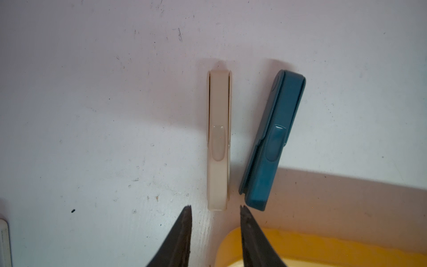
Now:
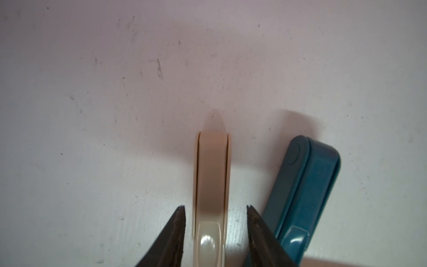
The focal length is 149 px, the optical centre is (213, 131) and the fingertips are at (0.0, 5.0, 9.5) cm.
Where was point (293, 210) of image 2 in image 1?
[274, 115]
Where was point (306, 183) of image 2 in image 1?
[282, 96]
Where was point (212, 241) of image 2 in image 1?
[220, 137]
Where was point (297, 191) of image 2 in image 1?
[277, 102]
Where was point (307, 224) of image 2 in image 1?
[285, 123]
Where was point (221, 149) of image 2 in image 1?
[225, 79]
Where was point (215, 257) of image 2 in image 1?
[223, 151]
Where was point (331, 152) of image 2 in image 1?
[299, 76]
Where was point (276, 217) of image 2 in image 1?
[264, 125]
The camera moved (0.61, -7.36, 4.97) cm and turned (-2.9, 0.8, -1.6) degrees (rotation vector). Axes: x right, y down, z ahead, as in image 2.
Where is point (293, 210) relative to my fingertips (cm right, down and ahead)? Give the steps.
Same point in image 1: (274, 115)
Lens distortion: small
Corrected for the turn = (274, 115) rotated by (2.9, -0.8, 1.6) degrees = (272, 109)
Parallax in y = 109 - 210 = -101 px
Pixels from centre = 109 - 131 = -22 px
Depth = (focal length × move down - pixels from centre × move ahead) / parallax = (149 × (-7.36) - (-22) × 4.97) / (-101) = (-1096.64 - (-109.34)) / (-101) = -987.3 / (-101) = 9.8 cm
Right of the camera ≈ 5.3 cm
Down from the camera ≈ 4.8 cm
Offset = (right, down, depth) - fingertips = (5.3, 4.8, 9.8) - (0.0, 5.0, 9.5) = (5.3, -0.2, 0.3) cm
Between the fingers? no
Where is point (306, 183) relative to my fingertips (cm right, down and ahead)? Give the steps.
Same point in image 1: (282, 96)
Lens distortion: small
Corrected for the turn = (282, 96) rotated by (2.9, -0.8, 1.6) degrees = (281, 90)
Parallax in y = 90 - 183 = -93 px
Pixels from centre = 90 - 131 = -41 px
Depth = (focal length × move down - pixels from centre × move ahead) / parallax = (149 × (-7.36) - (-41) × 4.97) / (-93) = (-1096.64 - (-203.77)) / (-93) = -892.87 / (-93) = 9.6 cm
Right of the camera ≈ 6.0 cm
Down from the camera ≈ 3.1 cm
Offset = (right, down, depth) - fingertips = (6.0, 3.1, 9.6) - (0.0, 5.0, 9.5) = (6.0, -1.9, 0.1) cm
Between the fingers? no
